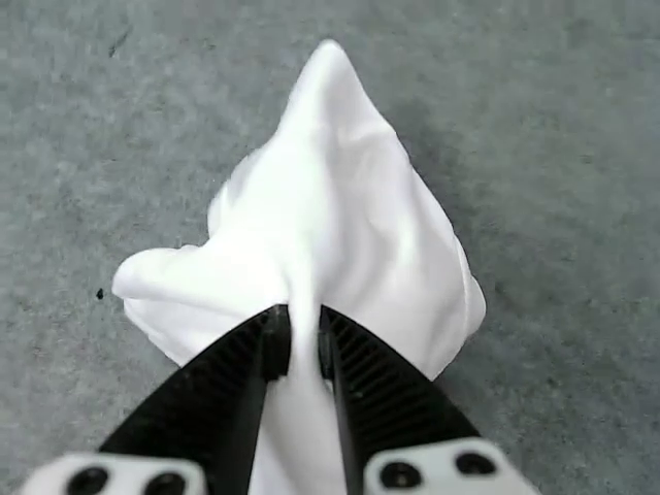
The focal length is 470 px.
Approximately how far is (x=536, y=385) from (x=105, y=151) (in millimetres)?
340

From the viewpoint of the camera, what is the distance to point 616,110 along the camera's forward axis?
0.34 meters

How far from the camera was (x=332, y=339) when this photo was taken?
4.55 inches

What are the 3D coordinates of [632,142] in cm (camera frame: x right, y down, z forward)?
(22.6, -7.2, 33.8)

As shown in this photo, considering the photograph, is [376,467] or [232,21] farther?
[232,21]

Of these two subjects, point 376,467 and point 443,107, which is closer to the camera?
point 376,467

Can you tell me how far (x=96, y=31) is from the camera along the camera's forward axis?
0.35m

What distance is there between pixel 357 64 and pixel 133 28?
17.0 centimetres

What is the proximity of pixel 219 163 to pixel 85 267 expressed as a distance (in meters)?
0.12

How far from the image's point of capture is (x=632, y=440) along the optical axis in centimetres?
30.7

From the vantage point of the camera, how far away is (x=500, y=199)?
0.33 meters

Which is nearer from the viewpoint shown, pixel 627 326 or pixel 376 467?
pixel 376 467

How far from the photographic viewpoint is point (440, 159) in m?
0.33

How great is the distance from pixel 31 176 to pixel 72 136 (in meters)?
0.04

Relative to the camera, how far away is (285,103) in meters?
0.35

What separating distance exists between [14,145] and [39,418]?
0.627 ft

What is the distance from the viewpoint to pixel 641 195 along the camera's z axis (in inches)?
13.08

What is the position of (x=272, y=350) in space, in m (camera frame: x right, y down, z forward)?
(-0.012, 0.028, 0.122)

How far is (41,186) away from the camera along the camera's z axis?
33.5 centimetres

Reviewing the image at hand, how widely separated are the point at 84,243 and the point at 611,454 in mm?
381

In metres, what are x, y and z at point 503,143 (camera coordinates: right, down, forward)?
(0.132, -0.071, 0.336)
